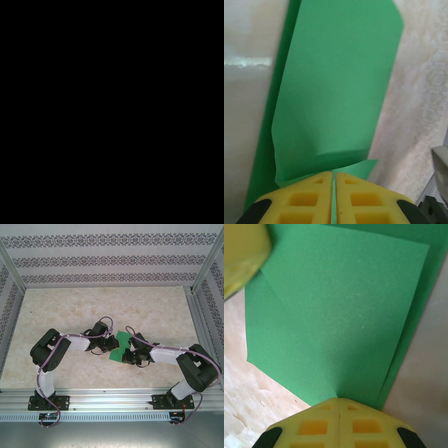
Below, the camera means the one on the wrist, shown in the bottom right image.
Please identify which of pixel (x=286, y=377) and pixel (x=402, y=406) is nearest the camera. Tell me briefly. Pixel (x=402, y=406) is closer to the camera.
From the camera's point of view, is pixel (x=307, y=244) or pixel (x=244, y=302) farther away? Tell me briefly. Probably pixel (x=244, y=302).
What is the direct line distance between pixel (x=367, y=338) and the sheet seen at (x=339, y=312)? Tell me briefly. About 1.5 cm, straight-line.
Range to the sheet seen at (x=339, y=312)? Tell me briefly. Close to 7.2 cm.
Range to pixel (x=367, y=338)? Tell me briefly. It's about 6.9 cm away.
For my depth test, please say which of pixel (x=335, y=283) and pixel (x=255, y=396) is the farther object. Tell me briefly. Pixel (x=255, y=396) is further.
